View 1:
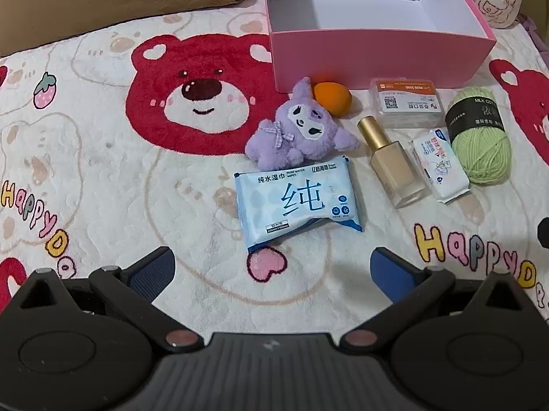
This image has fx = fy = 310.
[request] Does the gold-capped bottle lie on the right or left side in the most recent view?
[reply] Right
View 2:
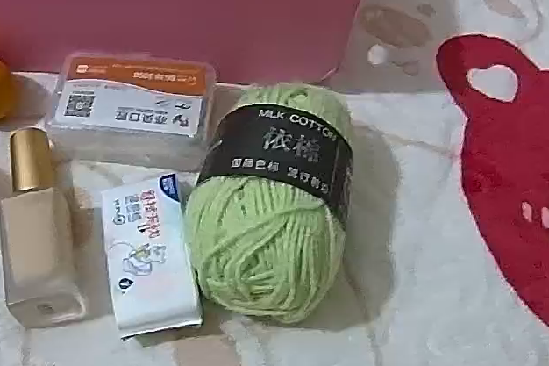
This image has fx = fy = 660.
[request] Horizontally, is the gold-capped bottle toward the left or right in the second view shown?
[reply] Left
